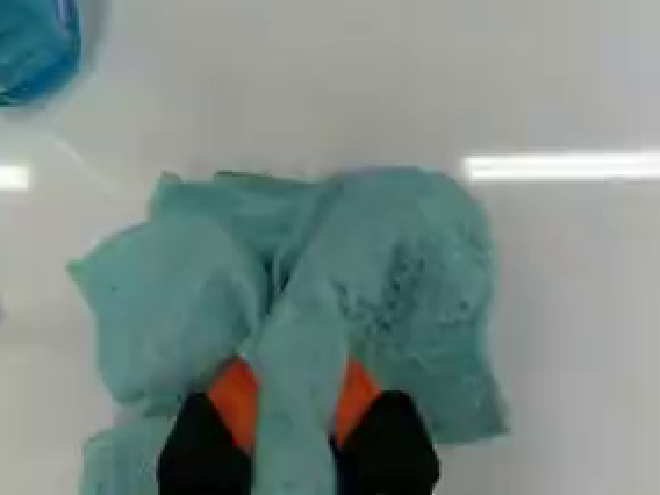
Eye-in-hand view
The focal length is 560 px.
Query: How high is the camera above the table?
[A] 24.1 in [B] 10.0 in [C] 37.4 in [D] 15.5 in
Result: B
